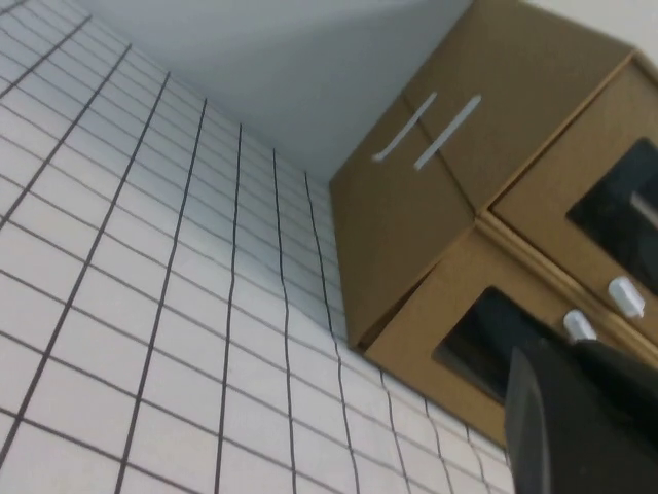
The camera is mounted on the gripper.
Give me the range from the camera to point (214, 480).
In this image, the depth of point (214, 480) is roughly 30.6 centimeters.
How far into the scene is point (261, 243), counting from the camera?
In camera coordinates, point (261, 243) has a depth of 53.8 centimeters.
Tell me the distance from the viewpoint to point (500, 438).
In this image, the depth of point (500, 438) is roughly 53.6 centimeters.
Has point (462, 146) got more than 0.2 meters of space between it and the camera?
yes
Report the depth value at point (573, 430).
Point (573, 430) lies at roughly 8.3 centimeters from the camera.
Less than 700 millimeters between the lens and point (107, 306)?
yes
